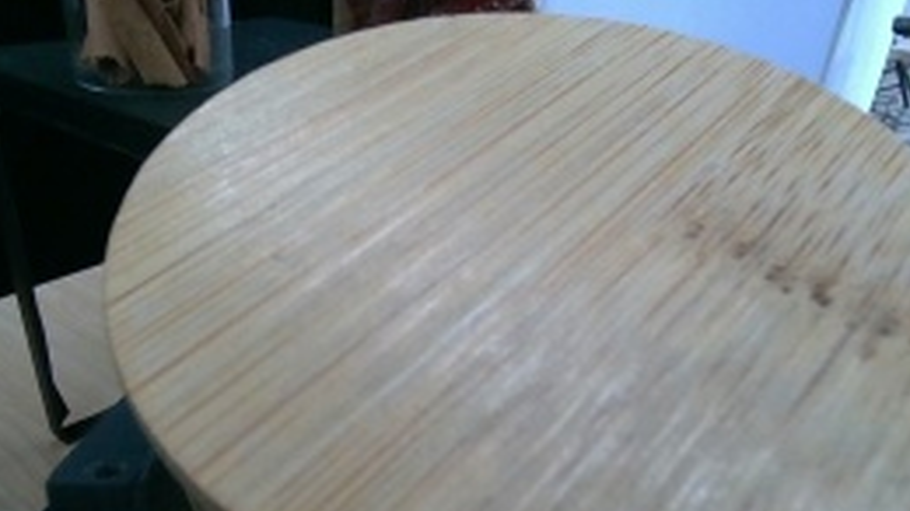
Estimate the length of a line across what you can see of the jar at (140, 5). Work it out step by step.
Physical size ≈ 6.0 cm
Edge pixels: (64, 5), (225, 5)
Size in pixels = 225 - 64 = 161 px
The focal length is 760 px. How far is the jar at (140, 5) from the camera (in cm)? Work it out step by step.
Depth = focal length · physical size / size in pixels = 760 · 6.0 / 161 = 28.3 cm
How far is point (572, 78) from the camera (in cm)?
6.5
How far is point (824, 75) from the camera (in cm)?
155.4
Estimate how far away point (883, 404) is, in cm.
4.1
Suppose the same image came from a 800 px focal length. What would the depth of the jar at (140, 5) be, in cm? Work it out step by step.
Depth = focal length · physical size / size in pixels = 800 · 6.0 / 161 = 29.8 cm
